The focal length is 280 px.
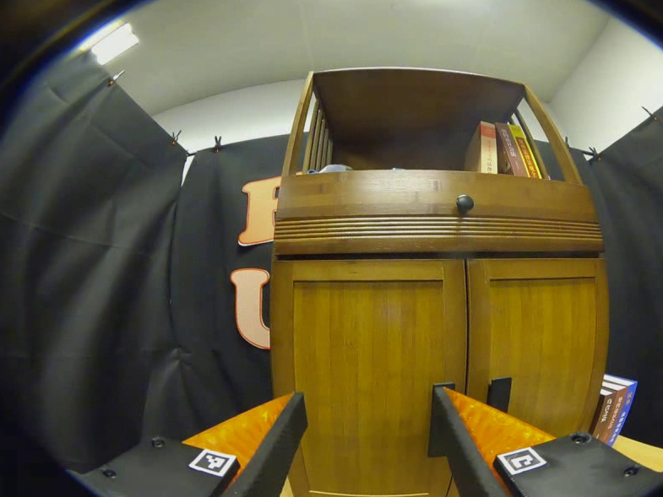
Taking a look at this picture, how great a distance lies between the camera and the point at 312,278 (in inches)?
14.91

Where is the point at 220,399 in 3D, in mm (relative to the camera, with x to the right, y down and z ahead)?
(-472, 666, 863)

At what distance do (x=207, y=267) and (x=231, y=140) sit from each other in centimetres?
75.2

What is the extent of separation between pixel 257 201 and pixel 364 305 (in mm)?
793

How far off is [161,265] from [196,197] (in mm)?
371

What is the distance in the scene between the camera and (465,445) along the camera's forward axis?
0.228ft

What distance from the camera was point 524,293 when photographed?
321 millimetres

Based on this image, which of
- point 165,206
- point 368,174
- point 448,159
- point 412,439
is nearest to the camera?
point 412,439

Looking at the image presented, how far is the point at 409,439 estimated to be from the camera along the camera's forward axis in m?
0.288

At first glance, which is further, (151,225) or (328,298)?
(151,225)

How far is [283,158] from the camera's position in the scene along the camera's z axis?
1080mm

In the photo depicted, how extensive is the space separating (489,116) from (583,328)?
28.99 inches

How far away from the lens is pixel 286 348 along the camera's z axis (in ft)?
1.165

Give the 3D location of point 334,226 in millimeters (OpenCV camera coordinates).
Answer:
(4, -37, 396)

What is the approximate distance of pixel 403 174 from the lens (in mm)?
408

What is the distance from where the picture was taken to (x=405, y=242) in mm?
368

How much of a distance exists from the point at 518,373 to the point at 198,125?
2.778 metres

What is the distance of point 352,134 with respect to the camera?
85.9 centimetres

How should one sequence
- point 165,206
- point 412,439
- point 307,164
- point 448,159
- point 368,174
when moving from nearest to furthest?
point 412,439, point 368,174, point 307,164, point 448,159, point 165,206

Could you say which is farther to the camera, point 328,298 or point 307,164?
point 307,164

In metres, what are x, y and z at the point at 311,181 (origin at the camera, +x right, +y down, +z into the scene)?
(-0.035, -0.125, 0.435)

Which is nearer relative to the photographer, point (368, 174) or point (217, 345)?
point (368, 174)

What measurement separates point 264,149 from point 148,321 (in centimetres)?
93.0
